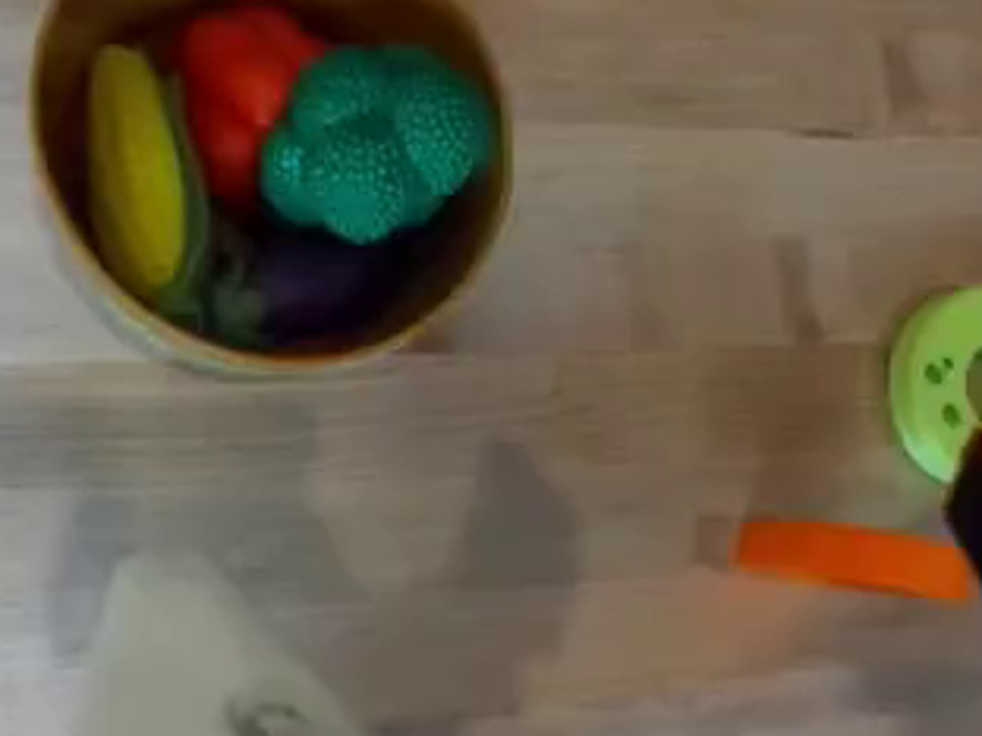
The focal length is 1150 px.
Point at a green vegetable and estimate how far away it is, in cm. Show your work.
Pixel: (379, 146)
Endpoints: (292, 221), (448, 66)
Apparent size = √((448 − 292)² + (221 − 66)²) = 220 px
Actual size ≈ 6.8 cm
Distance from the camera = focal length × actual size ÷ apparent size = 1150 × 6.8 ÷ 220 = 35.5 cm
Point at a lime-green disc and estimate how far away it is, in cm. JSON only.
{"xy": [980, 322], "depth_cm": 50.8}
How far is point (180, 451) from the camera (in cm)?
41.8
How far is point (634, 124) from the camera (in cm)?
49.1
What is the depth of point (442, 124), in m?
0.347
